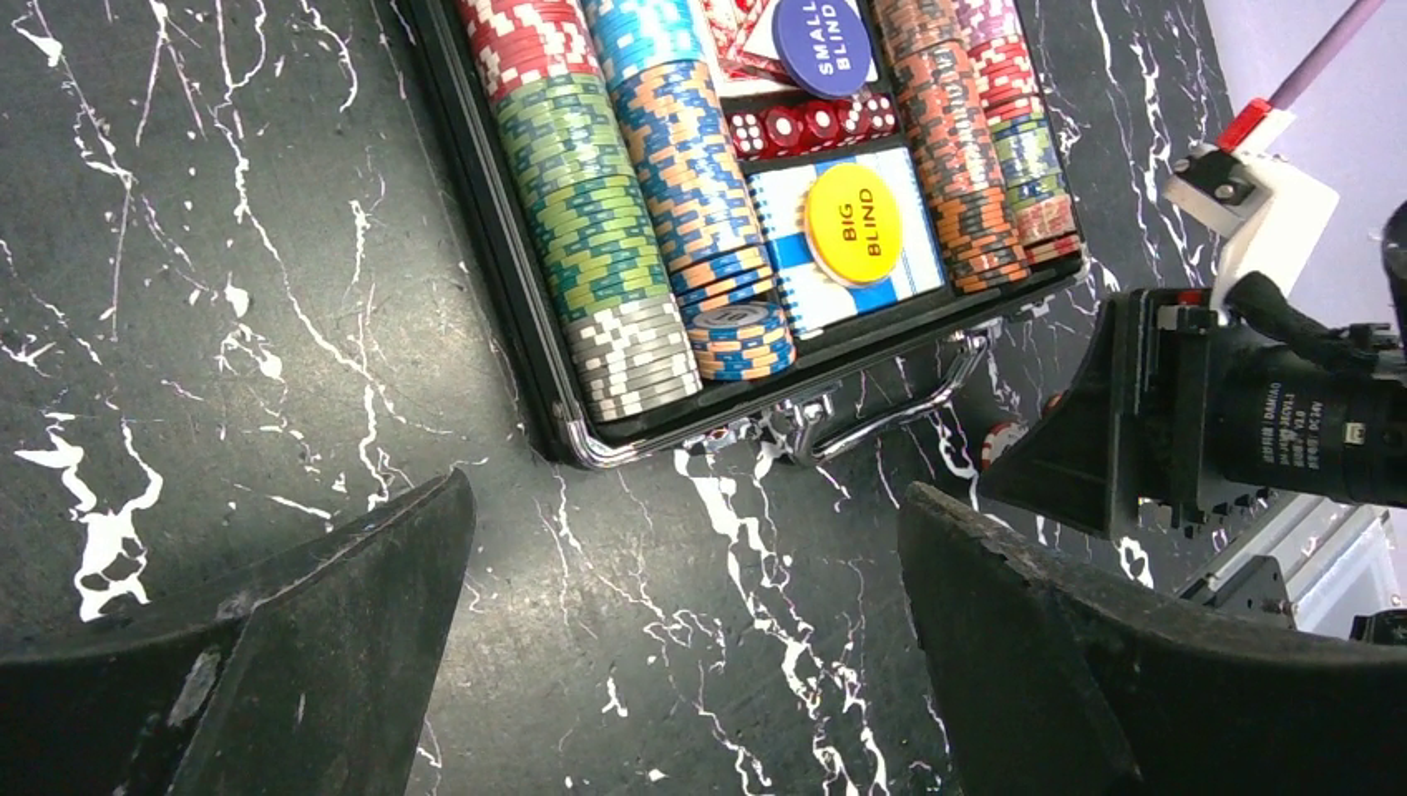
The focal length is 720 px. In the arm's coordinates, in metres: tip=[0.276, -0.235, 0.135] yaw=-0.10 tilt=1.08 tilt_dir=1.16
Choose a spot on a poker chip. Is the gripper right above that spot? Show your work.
Poker chip: at (994, 446)
Spot straight below the gripper: (514, 491)
Offset right in the image ~ 0.247 m
Offset up in the image ~ 0.023 m
Image right, in the arm's axes = (cos(yaw), sin(yaw)) = (cos(-0.10), sin(-0.10)) = (0.995, -0.100)
Image up, in the arm's axes = (-sin(yaw), cos(yaw)) = (0.100, 0.995)
Move = offset right * image right + offset up * image up = 0.247 * (0.995, -0.100) + 0.023 * (0.100, 0.995) = (0.248, -0.002) m
Target = tip + move = (0.276, -0.235) + (0.248, -0.002) = (0.524, -0.237) m
Length of the move = sqrt(0.248**2 + (-0.002)**2) = 0.248 m
Lined up (within 0.02 m)? 0.248 >= 0.02, so no
